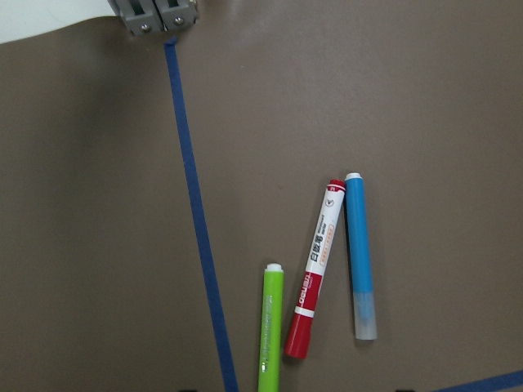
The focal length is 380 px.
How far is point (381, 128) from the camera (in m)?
0.337
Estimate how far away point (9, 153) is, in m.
0.348
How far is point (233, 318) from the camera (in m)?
0.303
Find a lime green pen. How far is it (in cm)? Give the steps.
Position in the image: (273, 277)
Endpoints: (260, 327), (280, 328)
Apparent size = sqrt((280 - 260)^2 + (328 - 327)^2) = 20 px
True size ≈ 1.5 cm
Depth = focal length * true size / apparent size = 380 * 1.5 / 20 = 28.5 cm
